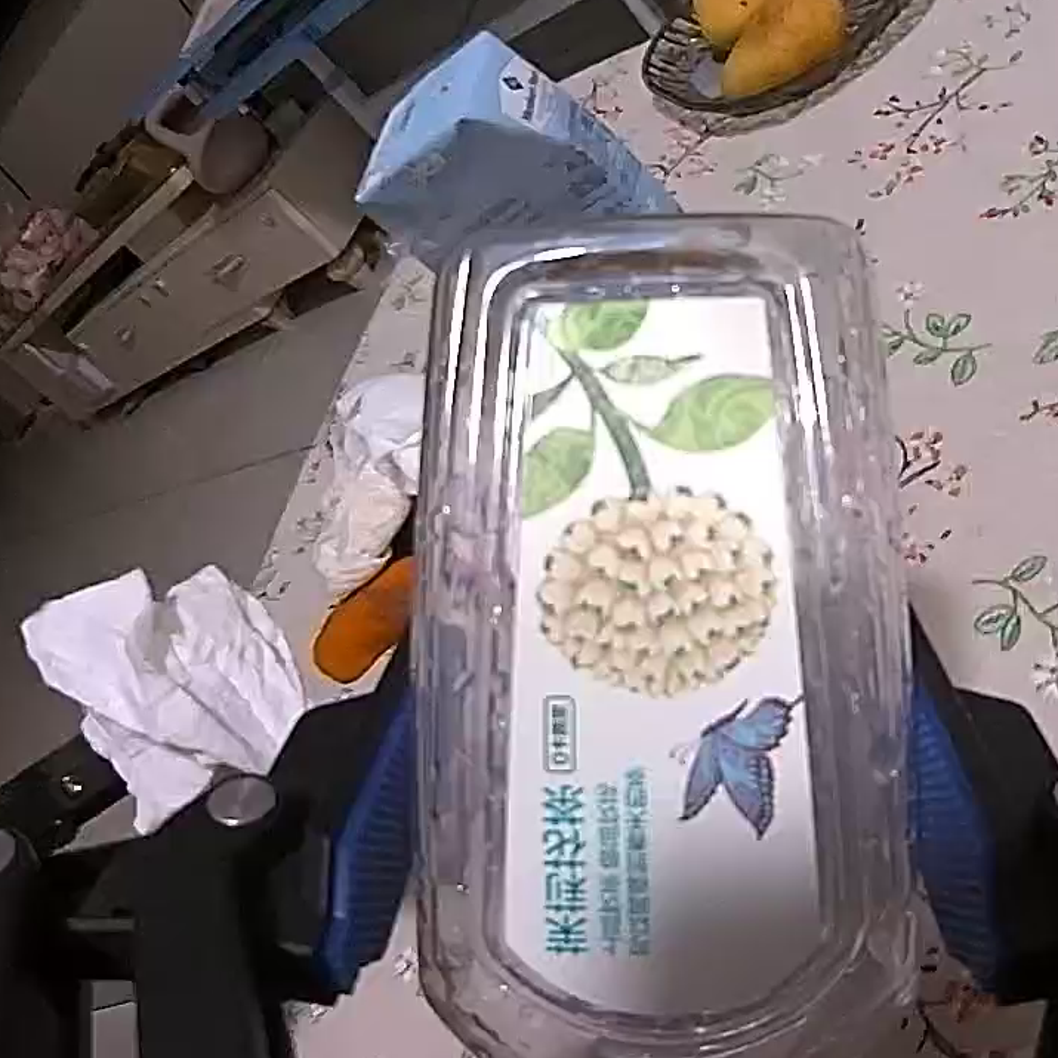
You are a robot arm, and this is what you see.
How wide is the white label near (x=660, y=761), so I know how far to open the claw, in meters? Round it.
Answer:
0.03 meters
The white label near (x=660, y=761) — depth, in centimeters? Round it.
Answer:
9 centimeters
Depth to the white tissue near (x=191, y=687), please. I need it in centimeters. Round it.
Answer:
15 centimeters
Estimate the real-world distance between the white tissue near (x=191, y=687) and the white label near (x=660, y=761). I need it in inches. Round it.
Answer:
4 inches
